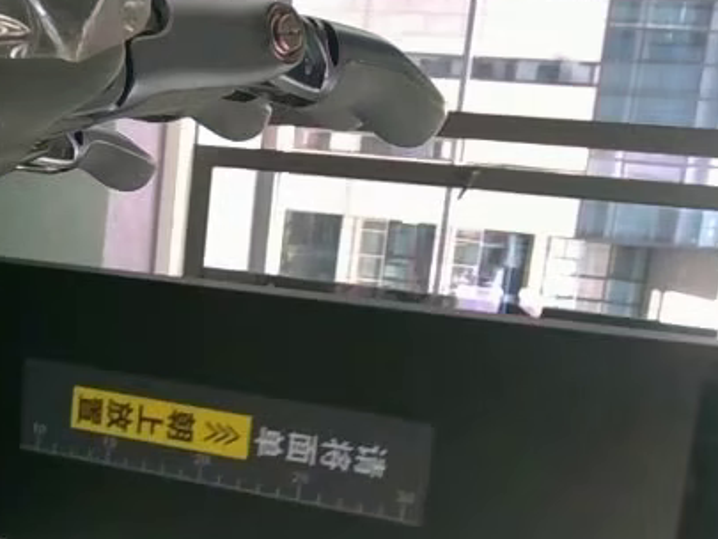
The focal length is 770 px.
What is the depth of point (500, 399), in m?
0.315
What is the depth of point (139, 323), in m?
0.351
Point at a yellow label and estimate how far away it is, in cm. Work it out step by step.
Location: (139, 419)
Endpoints: (72, 406), (248, 438)
Apparent size = √((248 - 72)² + (438 - 406)²) = 179 px
Real size ≈ 8.6 cm
Distance = focal length × real size / apparent size = 770 × 8.6 / 179 = 37.0 cm
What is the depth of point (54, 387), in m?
0.366
